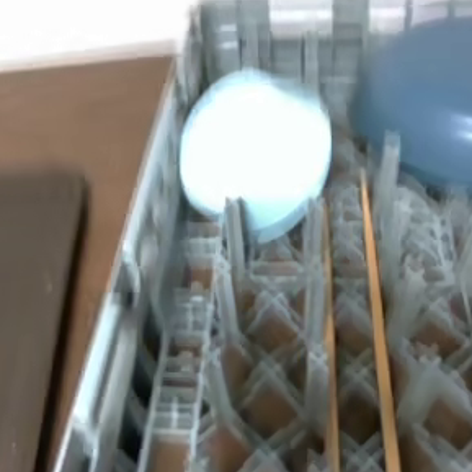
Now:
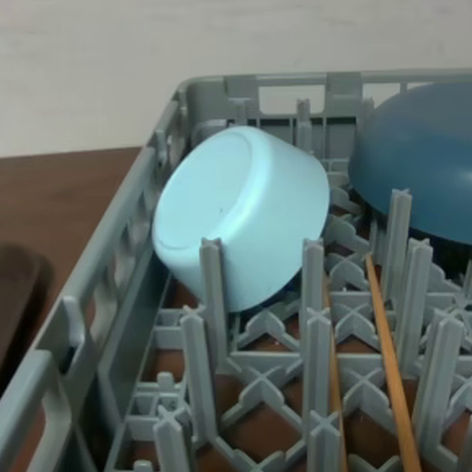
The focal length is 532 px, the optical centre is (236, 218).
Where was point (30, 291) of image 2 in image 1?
[74, 213]
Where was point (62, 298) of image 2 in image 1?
[121, 248]
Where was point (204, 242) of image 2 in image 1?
[228, 201]
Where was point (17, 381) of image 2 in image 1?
[101, 326]
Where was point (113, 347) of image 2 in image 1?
[158, 278]
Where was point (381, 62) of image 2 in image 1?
out of view
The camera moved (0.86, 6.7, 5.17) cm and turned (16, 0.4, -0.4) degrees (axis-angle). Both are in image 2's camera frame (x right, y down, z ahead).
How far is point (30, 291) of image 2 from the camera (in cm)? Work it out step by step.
Same point in image 1: (74, 213)
Lens distortion: small
Without the rotation = (74, 213) rotated by (-16, -0.4, 0.4) degrees = (63, 364)
Shift in y = 364 - 291 = 73 px
Pixels from centre = 364 - 218 = 146 px
Depth = (focal length * move down - pixels from centre * move ahead) / shift = (532 * 6.7 - 146 * 5.17) / 73 = (3564.4 - 754.82) / 73 = 2809.58 / 73 = 38.5 cm
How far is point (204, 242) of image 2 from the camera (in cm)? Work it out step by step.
Same point in image 1: (228, 201)
Lens distortion: small
Without the rotation = (228, 201) rotated by (-16, -0.4, 0.4) degrees = (224, 352)
Shift in y = 352 - 242 = 110 px
Pixels from centre = 352 - 218 = 134 px
Depth = (focal length * move down - pixels from centre * move ahead) / shift = (532 * 6.7 - 134 * 5.17) / 110 = (3564.4 - 692.78) / 110 = 2871.62 / 110 = 26.1 cm
